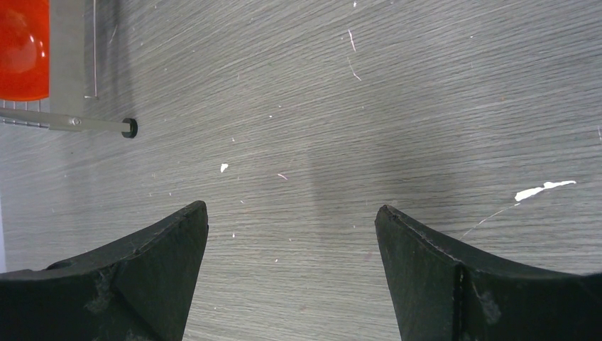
The lateral offset of the orange bowl at (28, 69) from the gripper fingertips is 268 millimetres to the left.
Looking down the gripper's axis, the fingertips are behind the orange bowl at (28, 69) by 197 millimetres.
